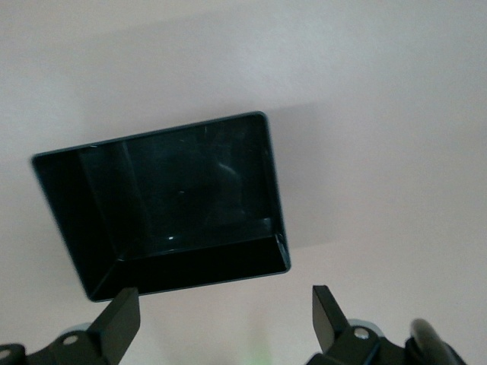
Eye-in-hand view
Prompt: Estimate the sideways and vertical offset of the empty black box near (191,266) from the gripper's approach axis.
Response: Go 3.0 inches to the left and 4.6 inches down.

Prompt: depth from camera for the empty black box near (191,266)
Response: Close to 19.5 inches.

